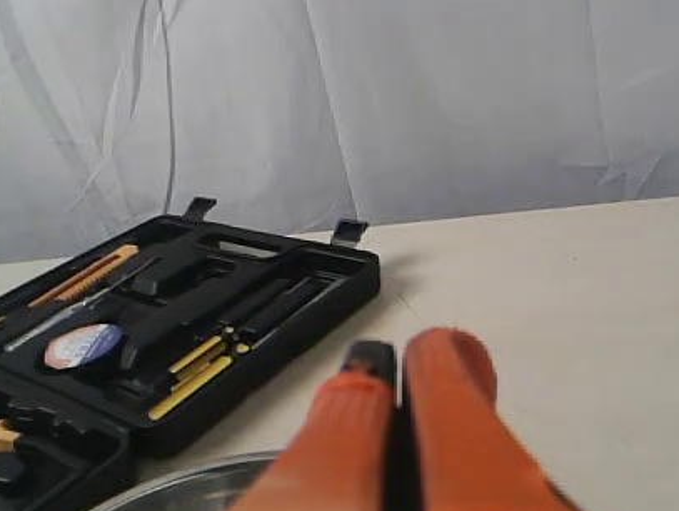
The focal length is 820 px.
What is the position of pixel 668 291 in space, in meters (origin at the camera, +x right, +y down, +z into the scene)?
(0.221, 0.024, 0.545)

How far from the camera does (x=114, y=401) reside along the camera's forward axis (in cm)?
53.6

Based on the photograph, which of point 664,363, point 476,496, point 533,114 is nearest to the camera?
point 476,496

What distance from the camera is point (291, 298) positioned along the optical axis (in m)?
0.604

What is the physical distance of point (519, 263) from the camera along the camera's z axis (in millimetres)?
624

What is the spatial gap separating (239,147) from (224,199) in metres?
0.059

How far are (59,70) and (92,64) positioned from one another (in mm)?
37

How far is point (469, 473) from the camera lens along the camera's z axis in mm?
82

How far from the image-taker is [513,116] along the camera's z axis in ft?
2.423

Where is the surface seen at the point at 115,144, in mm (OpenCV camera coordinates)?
(-223, -112, 841)

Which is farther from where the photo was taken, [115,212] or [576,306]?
[115,212]

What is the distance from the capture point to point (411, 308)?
59.8 centimetres

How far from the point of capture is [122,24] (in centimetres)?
77.7

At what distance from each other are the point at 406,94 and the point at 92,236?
37.3 centimetres

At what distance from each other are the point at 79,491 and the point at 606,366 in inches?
11.79

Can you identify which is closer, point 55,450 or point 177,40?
point 55,450

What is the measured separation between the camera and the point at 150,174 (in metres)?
0.847

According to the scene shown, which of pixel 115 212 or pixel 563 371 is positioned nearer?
pixel 563 371

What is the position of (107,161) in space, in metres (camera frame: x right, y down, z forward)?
(-0.234, -0.097, 0.851)

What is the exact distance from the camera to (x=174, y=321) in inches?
23.22

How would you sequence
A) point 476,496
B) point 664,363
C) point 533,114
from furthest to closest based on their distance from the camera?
point 533,114
point 664,363
point 476,496

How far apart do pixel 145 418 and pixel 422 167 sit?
15.07 inches

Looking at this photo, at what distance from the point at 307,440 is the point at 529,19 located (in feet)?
2.187
